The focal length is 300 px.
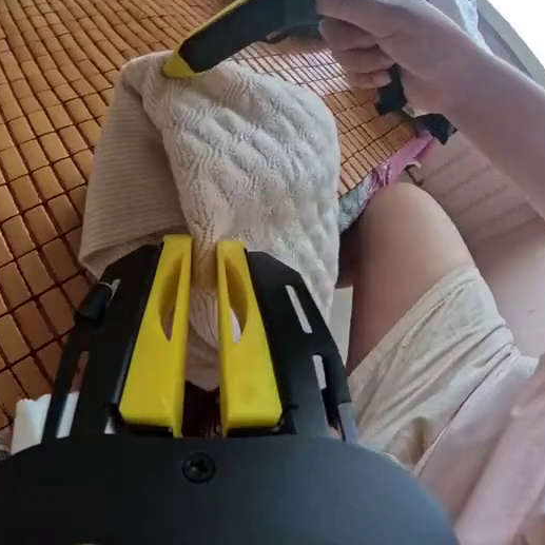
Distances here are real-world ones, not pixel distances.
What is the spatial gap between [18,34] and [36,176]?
0.322 m

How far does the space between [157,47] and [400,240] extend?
1.670 feet

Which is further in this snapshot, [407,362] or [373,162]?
[373,162]

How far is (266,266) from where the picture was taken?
10.5 centimetres

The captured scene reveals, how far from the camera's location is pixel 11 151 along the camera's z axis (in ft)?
0.749

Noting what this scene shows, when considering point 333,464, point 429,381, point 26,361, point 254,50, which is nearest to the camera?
point 333,464

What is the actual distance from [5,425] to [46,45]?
1.720 ft

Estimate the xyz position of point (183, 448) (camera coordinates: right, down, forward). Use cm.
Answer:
(-1.6, 3.5, 5.1)

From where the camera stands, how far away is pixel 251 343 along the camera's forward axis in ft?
0.265

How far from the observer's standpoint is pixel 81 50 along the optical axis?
0.312 meters

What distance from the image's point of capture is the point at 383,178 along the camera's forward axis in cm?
59.2

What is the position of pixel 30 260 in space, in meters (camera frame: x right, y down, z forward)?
(-0.229, -0.005, 0.221)

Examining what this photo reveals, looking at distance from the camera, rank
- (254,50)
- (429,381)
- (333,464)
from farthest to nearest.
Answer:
(254,50)
(429,381)
(333,464)

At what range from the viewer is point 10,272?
0.208 m

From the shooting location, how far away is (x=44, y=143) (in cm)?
25.3

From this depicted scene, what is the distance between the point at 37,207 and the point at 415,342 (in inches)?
17.54

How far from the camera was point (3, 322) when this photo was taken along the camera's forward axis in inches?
7.66

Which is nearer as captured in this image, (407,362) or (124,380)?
(124,380)

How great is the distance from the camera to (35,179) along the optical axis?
240 millimetres

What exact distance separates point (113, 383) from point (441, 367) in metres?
0.338

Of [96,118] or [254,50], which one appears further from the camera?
[254,50]

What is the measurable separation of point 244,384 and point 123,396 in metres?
0.029

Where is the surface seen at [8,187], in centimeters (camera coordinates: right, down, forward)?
(-27.8, -8.5, 22.3)
